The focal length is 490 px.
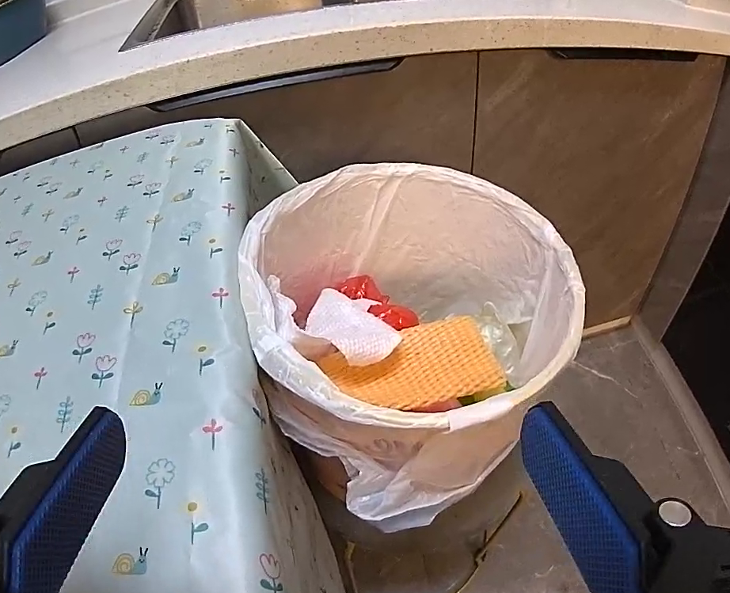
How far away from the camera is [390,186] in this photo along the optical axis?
42.5cm

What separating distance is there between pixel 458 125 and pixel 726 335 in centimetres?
70.6

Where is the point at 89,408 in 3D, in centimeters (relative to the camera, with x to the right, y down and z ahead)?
(-16.1, 6.8, 25.2)

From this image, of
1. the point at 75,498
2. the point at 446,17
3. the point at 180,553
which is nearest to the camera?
the point at 75,498

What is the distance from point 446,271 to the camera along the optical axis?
47.6 centimetres

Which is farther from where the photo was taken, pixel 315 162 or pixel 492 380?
pixel 315 162

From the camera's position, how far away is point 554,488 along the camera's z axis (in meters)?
0.09

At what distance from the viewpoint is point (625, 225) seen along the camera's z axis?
0.84m

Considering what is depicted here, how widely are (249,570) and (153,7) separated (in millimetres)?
874

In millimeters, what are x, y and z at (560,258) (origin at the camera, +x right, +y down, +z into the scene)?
(147, -27, 349)

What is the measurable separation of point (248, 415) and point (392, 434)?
80 millimetres

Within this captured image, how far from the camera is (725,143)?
2.237 ft

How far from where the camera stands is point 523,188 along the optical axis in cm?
72.3

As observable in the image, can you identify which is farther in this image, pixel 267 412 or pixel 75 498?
pixel 267 412

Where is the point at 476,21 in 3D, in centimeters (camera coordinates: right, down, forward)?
(13.6, -31.7, 49.8)

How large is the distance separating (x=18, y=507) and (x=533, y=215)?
38.3cm

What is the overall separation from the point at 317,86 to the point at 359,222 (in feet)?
0.67

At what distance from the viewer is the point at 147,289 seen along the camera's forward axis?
0.32 metres

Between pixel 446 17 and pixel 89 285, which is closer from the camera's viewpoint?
pixel 89 285

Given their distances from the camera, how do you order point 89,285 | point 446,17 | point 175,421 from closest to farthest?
point 175,421 < point 89,285 < point 446,17

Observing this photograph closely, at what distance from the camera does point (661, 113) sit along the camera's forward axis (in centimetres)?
66.5

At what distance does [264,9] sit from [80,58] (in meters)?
0.44

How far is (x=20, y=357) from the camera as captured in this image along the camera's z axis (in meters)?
0.28
